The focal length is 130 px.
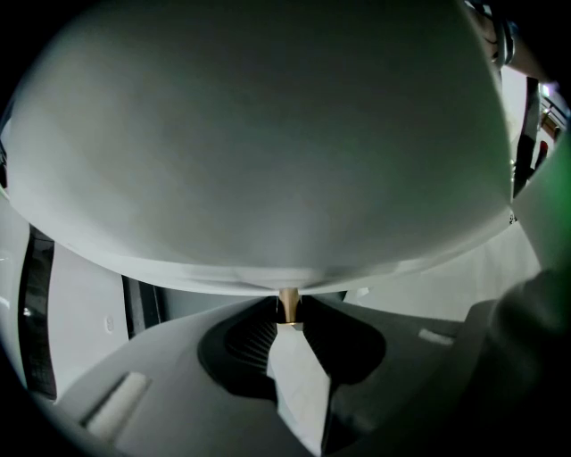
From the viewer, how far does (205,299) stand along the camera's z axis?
57.6 cm

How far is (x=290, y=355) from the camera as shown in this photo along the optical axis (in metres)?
0.499
